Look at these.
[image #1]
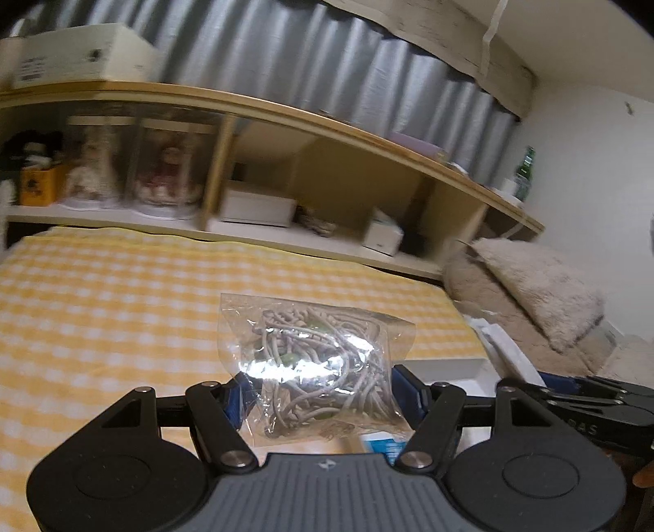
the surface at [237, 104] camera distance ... 45.9 cm
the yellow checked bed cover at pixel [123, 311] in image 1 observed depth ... 36.1 cm
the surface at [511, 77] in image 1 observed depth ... 79.7 cm
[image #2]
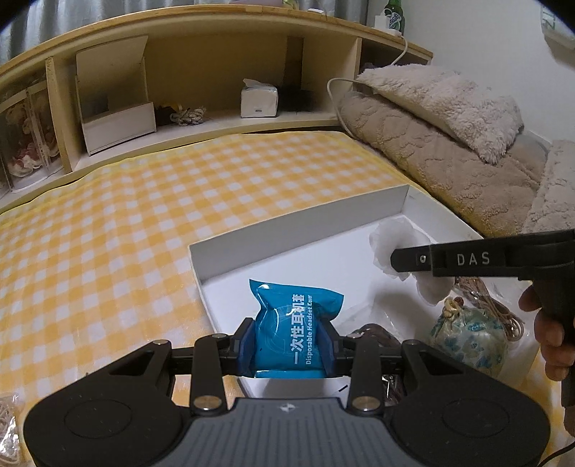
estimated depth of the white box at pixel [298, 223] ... 28.9 cm
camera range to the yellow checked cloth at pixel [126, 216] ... 32.6 cm
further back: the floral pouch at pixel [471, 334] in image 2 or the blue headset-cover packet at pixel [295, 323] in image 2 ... the floral pouch
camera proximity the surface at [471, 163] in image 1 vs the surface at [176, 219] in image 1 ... the surface at [176, 219] in image 1
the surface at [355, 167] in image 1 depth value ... 84.2 cm
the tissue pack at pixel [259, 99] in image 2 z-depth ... 56.0 cm
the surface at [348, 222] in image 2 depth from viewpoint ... 32.8 cm
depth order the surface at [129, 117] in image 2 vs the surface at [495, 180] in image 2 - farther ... the surface at [129, 117] in image 2
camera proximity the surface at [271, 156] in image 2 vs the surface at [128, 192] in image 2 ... the surface at [128, 192] in image 2
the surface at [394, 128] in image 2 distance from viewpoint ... 48.6 cm
